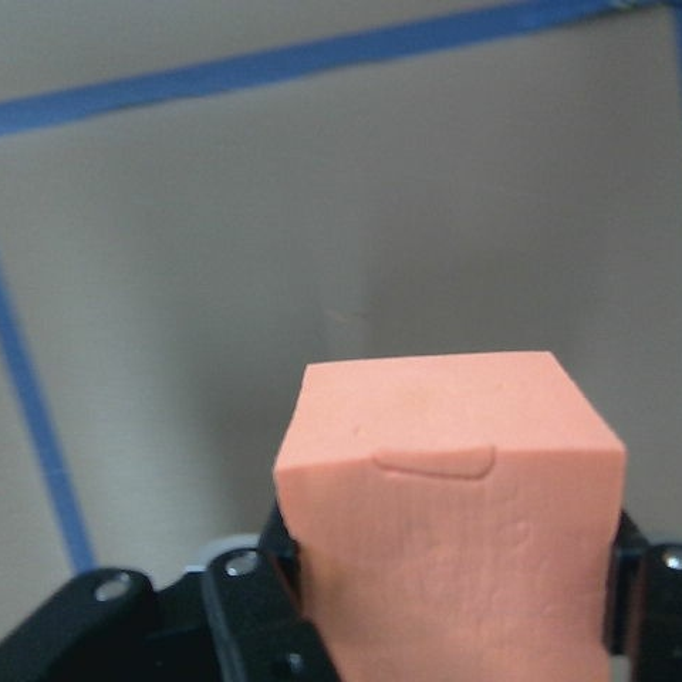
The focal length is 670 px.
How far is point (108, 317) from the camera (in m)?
0.225
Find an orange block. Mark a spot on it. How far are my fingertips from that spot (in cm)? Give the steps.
Where the fingertips would meet: at (440, 500), depth ≈ 15.9 cm
Orange block: at (452, 483), depth ≈ 11.6 cm
Forward = object depth − fingertip depth = 11.6 − 15.9 = -4.3 cm
Right of the fingertips ≈ -0.1 cm
Down from the fingertips ≈ -1.3 cm
Total distance = √(forward² + right² + down²) = √((-4.3)² + (-0.1)² + (-1.3)²) = 4.5 cm
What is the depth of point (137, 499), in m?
0.238
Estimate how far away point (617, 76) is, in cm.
20.8
